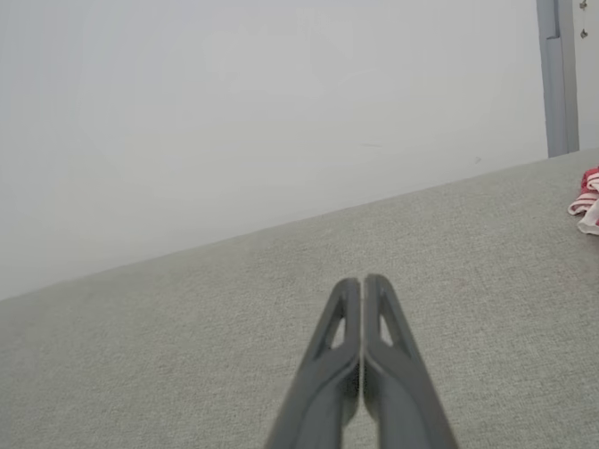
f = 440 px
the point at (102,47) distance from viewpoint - 59.4 cm
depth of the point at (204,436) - 27.0 cm
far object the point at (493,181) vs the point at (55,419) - the point at (493,181)
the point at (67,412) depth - 33.7 cm
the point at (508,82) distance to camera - 57.0 cm
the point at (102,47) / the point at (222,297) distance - 40.3 cm
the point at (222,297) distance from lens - 39.5 cm
